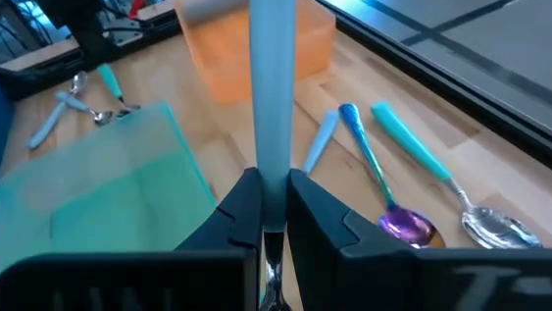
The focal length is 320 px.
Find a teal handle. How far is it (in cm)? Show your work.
Location: (387, 120)
Edge pixels: (374, 104), (444, 180)
Size in pixels = √((444 - 374)² + (180 - 104)²) = 103 px
Real size ≈ 10.6 cm
Depth = focal length · real size / size in pixels = 320 · 10.6 / 103 = 32.9 cm
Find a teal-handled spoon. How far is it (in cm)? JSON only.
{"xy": [403, 223], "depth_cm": 25.3}
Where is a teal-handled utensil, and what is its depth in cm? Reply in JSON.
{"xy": [499, 232], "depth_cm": 23.6}
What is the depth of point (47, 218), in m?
0.353
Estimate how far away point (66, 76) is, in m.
0.558
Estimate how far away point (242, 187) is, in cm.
9.0
